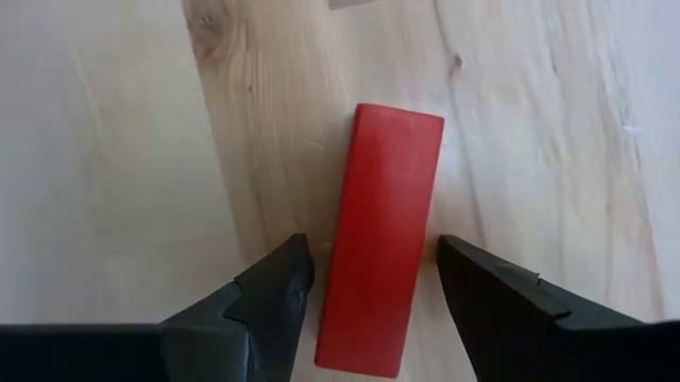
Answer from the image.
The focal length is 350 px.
Question: Tell me the distance between the red bar near [383, 233] and the point at [74, 101]. Give it in inches.
Answer: 3.9 inches

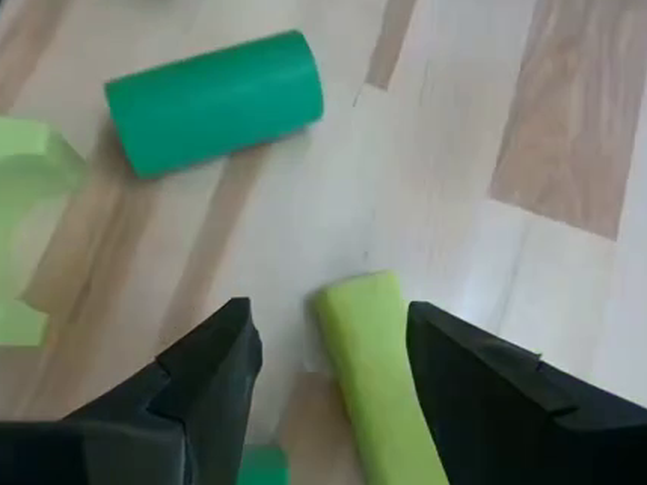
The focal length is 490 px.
Question: Tell me the distance between the point at [269, 216] and the lime bar near [377, 377]. Give it in inches.
Answer: 2.4 inches

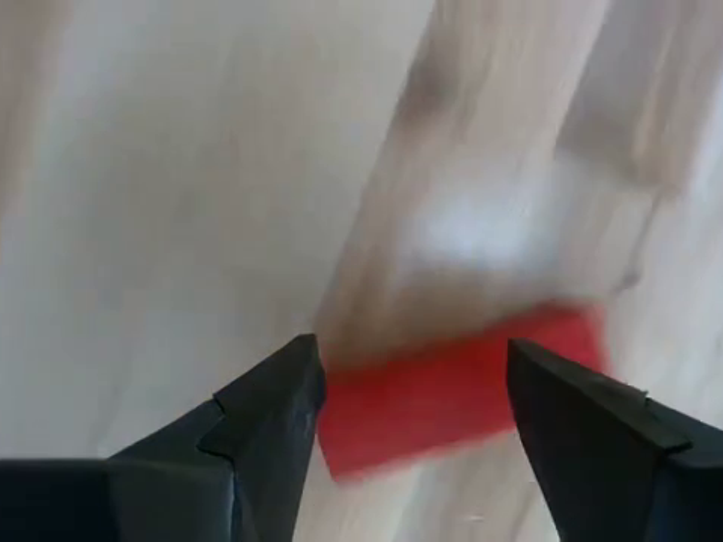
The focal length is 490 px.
Question: Tell me the distance between the point at [366, 194] and the block near [461, 387]. Give it in inches.
Answer: 2.2 inches

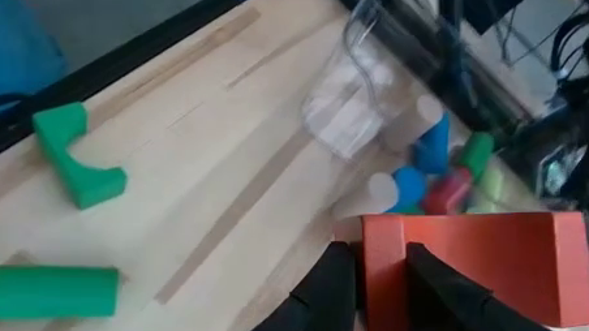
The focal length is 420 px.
Question: Tell me the distance between the point at [283, 275] and the point at [85, 158]. Give it in inches.
Answer: 6.4 inches

